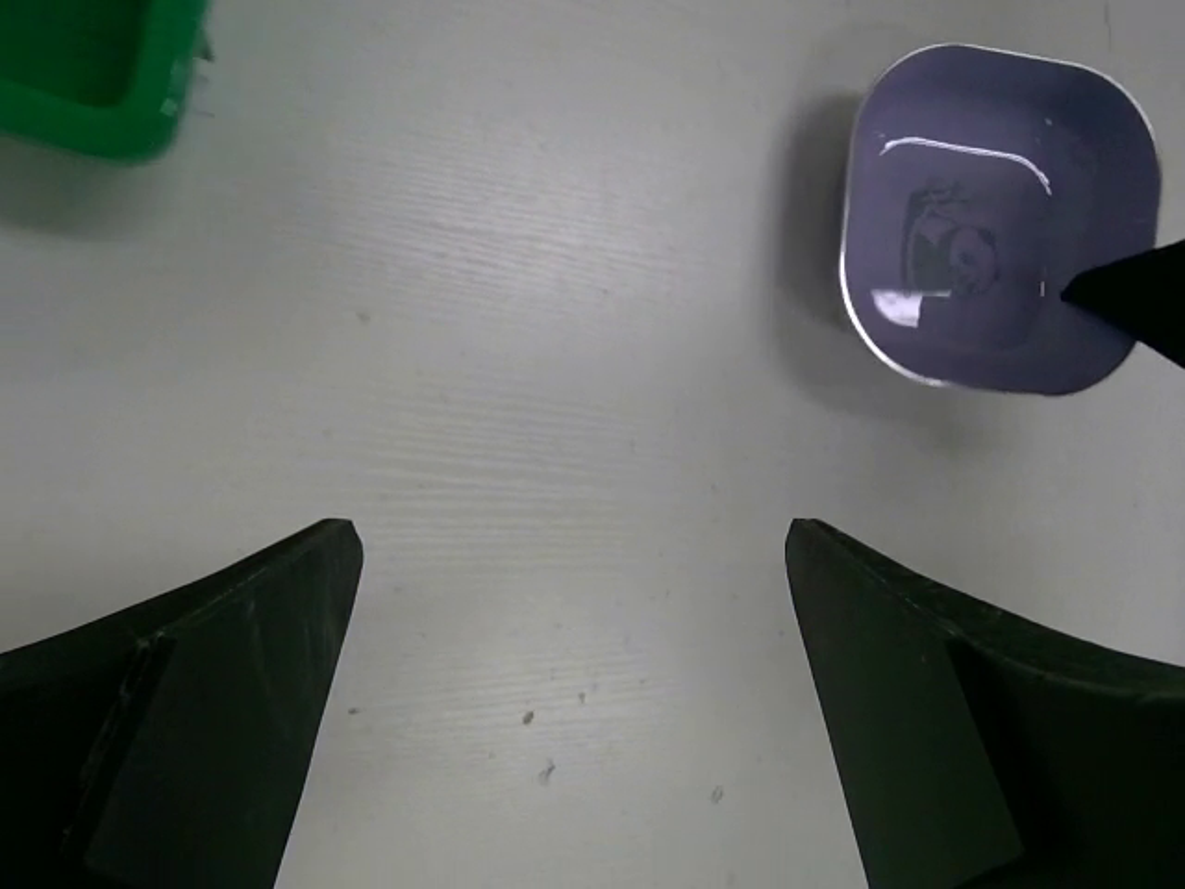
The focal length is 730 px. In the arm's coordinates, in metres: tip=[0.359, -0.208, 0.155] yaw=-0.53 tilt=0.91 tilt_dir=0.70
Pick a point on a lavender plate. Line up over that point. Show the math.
Lavender plate: at (1006, 167)
Going straight down, the gripper lands at: (439, 482)
Error right in the picture ≈ 0.260 m
Error up in the picture ≈ 0.141 m
Picture right, in the arm's axes = (cos(yaw), sin(yaw)) = (cos(-0.53), sin(-0.53)) = (0.863, -0.506)
Picture up, in the arm's axes = (-sin(yaw), cos(yaw)) = (0.506, 0.863)
Move = error right × picture right + error up × picture up = 0.260 × (0.863, -0.506) + 0.141 × (0.506, 0.863) = (0.296, -0.010) m
New position = tip + move = (0.359, -0.208) + (0.296, -0.010) = (0.655, -0.218) m
Length of the move = √(0.296² + (-0.010)²) = 0.296 m
Lined up to begin with (within 0.02 m)? 0.296 ≥ 0.02, so no
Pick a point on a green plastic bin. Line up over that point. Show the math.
Green plastic bin: at (97, 73)
Going straight down, the gripper lands at: (439, 482)
Error right in the picture ≈ -0.105 m
Error up in the picture ≈ 0.131 m
Picture right, in the arm's axes = (cos(yaw), sin(yaw)) = (cos(-0.53), sin(-0.53)) = (0.863, -0.506)
Picture up, in the arm's axes = (-sin(yaw), cos(yaw)) = (0.506, 0.863)
Move = error right × picture right + error up × picture up = -0.105 × (0.863, -0.506) + 0.131 × (0.506, 0.863) = (-0.024, 0.166) m
New position = tip + move = (0.359, -0.208) + (-0.024, 0.166) = (0.335, -0.042) m
Length of the move = √((-0.024)² + 0.166²) = 0.168 m
Lined up to begin with (within 0.02 m)? 0.168 ≥ 0.02, so no
